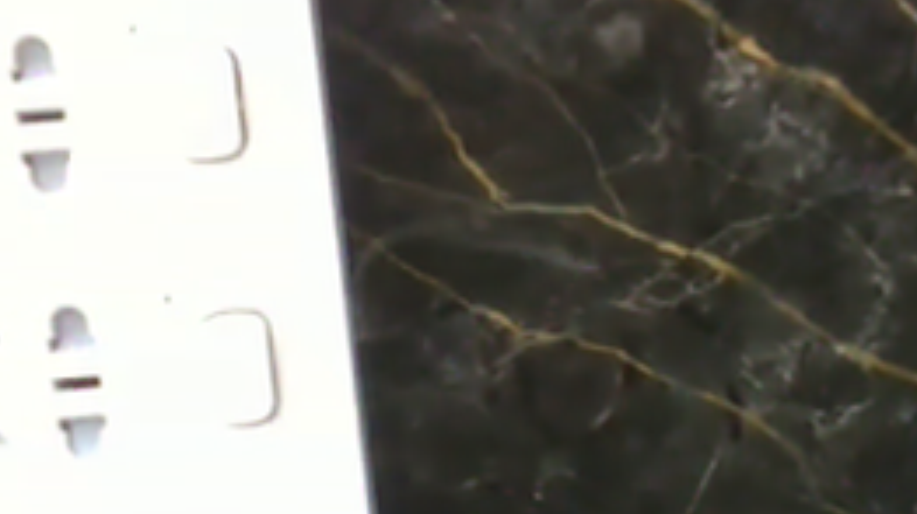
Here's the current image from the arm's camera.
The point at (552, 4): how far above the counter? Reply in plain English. The point at (552, 4) is 0.0cm above the counter.
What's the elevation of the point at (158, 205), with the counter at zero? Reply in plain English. Relative to the counter, the height of the point at (158, 205) is 2.9cm.
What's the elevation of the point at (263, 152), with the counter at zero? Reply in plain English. Measured up from the counter, the point at (263, 152) is at 2.9cm.
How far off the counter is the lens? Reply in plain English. The camera is 28.3cm above the counter.
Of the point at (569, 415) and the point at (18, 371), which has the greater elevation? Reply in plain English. The one that's higher is the point at (18, 371).
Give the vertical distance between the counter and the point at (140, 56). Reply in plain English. The point at (140, 56) is 2.9cm above the counter.
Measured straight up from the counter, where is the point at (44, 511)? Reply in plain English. Measured up from the counter, the point at (44, 511) is at 2.9cm.
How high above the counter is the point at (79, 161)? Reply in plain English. The point at (79, 161) is 2.9cm above the counter.
